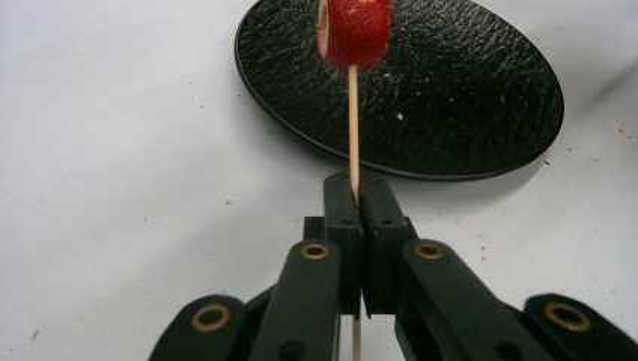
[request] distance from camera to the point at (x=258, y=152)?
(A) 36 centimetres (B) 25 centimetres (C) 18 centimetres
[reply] (C) 18 centimetres
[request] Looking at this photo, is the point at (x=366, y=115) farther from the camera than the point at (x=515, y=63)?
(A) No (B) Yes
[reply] (A) No
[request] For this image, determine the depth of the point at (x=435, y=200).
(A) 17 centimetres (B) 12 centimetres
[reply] (A) 17 centimetres
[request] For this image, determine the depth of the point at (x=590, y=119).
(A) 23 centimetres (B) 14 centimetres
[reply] (A) 23 centimetres
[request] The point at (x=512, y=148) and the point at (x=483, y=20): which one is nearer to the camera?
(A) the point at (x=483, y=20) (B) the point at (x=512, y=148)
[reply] (B) the point at (x=512, y=148)
